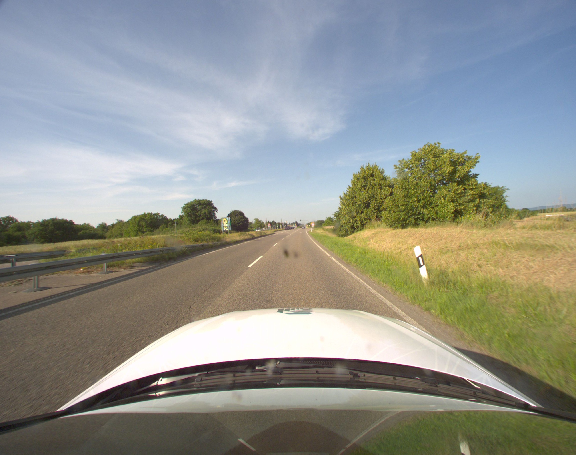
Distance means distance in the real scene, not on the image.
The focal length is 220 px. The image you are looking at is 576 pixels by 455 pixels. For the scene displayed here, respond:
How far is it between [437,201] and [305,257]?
26.5ft

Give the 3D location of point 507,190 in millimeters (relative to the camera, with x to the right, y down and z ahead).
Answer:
(60710, -9802, 60674)

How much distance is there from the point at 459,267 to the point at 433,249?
277 centimetres

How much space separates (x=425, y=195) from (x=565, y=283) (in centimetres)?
977

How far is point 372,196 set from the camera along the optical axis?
25311 mm

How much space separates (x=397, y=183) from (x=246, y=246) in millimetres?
11676

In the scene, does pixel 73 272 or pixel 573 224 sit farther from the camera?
pixel 73 272

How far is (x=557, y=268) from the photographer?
3.92 metres

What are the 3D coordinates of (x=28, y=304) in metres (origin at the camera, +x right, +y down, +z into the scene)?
(-5.46, 1.60, 4.46)

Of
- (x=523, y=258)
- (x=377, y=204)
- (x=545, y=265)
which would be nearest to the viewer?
(x=545, y=265)

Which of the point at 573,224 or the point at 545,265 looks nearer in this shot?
the point at 545,265

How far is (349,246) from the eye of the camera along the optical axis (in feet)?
45.6

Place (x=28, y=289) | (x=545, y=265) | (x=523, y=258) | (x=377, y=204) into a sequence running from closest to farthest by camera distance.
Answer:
(x=545, y=265)
(x=523, y=258)
(x=28, y=289)
(x=377, y=204)

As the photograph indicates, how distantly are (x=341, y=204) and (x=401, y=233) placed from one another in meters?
15.7

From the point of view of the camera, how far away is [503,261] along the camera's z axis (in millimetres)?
4948

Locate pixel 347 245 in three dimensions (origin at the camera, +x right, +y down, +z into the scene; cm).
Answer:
(375, 127, 1444)

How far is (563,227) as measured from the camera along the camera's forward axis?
6068 mm

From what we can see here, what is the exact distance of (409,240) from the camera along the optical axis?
993 cm

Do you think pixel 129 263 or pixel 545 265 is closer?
pixel 545 265

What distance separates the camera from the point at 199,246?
1439cm

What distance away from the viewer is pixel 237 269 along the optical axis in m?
7.79

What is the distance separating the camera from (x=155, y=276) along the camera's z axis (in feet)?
22.5

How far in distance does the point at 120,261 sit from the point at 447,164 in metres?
16.9
